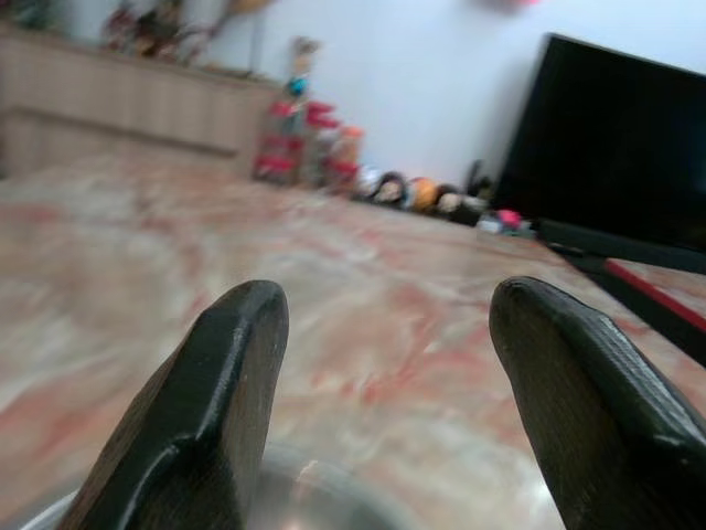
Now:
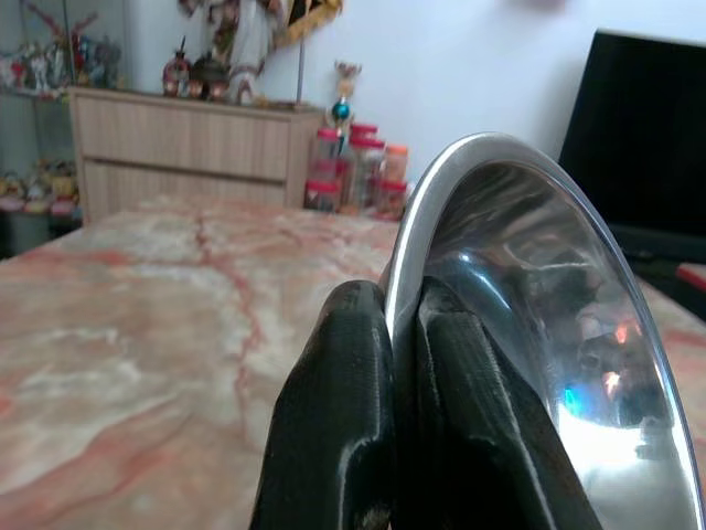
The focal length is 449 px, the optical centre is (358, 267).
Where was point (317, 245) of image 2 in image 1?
[269, 217]
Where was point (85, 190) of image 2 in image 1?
[11, 141]
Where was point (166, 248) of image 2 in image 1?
[104, 208]
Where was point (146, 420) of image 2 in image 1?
[78, 379]
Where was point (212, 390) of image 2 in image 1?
[153, 352]
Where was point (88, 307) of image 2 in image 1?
[13, 262]
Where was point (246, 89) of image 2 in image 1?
[198, 53]
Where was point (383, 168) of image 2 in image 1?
[337, 148]
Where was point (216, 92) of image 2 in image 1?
[164, 51]
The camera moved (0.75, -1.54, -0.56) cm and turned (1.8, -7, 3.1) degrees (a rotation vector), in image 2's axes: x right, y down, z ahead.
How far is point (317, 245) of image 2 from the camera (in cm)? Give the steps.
In image 1: (269, 217)
Lens distortion: small
Without the rotation = (269, 217) rotated by (-1.8, 7, -3.1) degrees = (323, 235)
Disparity in y = 235 - 245 = -10 px
Pixels from centre = 235 - 267 = -32 px
Depth = (focal length * move down - pixels from centre * move ahead) / disparity = (449 * (-1.54) - (-32) * (-0.56)) / (-10) = (-691.46 - 17.92) / (-10) = -709.38 / (-10) = 70.9 cm
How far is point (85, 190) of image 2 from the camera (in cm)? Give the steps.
In image 1: (11, 141)
Lens distortion: small
Without the rotation = (11, 141) rotated by (-1.8, 7, -3.1) degrees = (88, 181)
Disparity in y = 181 - 190 = -9 px, too small to triangulate
Estimated depth ≈ 119.6 cm
